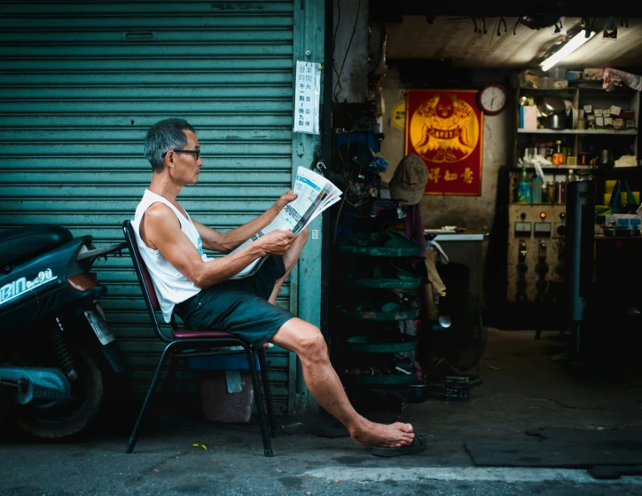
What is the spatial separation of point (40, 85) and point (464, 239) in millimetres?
5959

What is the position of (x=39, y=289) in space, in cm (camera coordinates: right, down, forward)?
(-149, 22, 366)

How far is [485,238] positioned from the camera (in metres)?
10.0

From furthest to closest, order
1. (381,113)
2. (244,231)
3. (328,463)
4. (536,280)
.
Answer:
(536,280)
(381,113)
(244,231)
(328,463)

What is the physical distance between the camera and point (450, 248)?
30.0ft

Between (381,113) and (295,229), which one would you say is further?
(381,113)

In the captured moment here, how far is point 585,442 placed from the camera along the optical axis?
378cm

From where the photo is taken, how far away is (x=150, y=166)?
4512mm

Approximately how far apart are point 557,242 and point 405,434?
6.57m

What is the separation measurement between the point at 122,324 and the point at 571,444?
282 centimetres

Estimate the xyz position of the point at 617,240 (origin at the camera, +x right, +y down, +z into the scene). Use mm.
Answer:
(3463, -83, 8060)

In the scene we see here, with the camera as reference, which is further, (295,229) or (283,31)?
(283,31)

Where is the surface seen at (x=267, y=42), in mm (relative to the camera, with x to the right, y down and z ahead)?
(-344, -1320, 4429)

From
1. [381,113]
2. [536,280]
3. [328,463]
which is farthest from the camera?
[536,280]

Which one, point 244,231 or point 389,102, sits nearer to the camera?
point 244,231

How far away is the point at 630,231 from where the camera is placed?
8.05m

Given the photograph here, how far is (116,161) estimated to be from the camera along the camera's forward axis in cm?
452

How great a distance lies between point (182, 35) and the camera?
447 centimetres

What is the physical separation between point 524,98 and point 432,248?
3714 mm

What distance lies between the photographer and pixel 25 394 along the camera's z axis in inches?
141

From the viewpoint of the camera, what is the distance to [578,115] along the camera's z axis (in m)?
9.88

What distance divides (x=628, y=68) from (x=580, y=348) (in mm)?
5722

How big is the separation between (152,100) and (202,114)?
34cm
